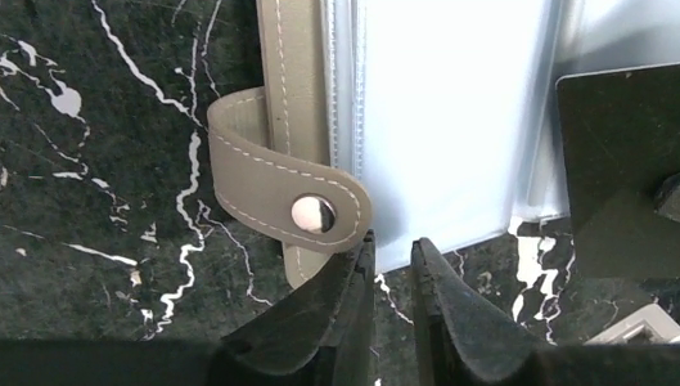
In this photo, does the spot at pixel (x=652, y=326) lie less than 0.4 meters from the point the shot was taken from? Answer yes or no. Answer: yes
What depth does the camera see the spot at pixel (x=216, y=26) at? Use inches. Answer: about 5 inches
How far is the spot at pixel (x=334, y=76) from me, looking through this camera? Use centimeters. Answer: about 13 centimeters
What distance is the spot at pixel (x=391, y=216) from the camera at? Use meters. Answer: about 0.15 meters
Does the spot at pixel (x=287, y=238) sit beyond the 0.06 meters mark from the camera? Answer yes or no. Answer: yes
